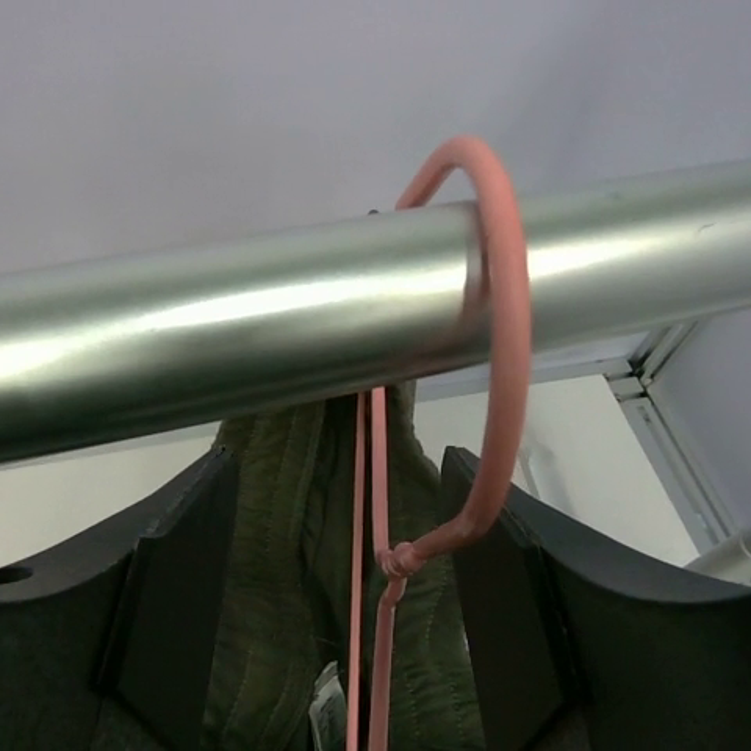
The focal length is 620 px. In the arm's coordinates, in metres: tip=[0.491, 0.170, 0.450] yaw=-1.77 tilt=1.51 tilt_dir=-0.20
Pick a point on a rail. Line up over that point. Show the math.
Rail: at (119, 335)
Going straight down, the gripper lands at: (333, 612)
Error right in the image ~ -0.021 m
Error up in the image ~ -0.036 m (measured in the arm's xy plane; from this camera angle, the point appears above the landing spot)
Image right, in the arm's axes = (cos(yaw), sin(yaw)) = (cos(-1.77), sin(-1.77)) = (-0.198, -0.980)
Image up, in the arm's axes = (-sin(yaw), cos(yaw)) = (0.980, -0.198)
Move = error right * image right + error up * image up = -0.021 * (-0.198, -0.980) + (-0.036) * (0.980, -0.198) = (-0.031, 0.028) m
New position = tip + move = (0.491, 0.170) + (-0.031, 0.028) = (0.460, 0.198) m
Length of the move = sqrt((-0.031)**2 + 0.028**2) = 0.042 m
Lined up already (within 0.02 m)? 0.042 >= 0.02, so no
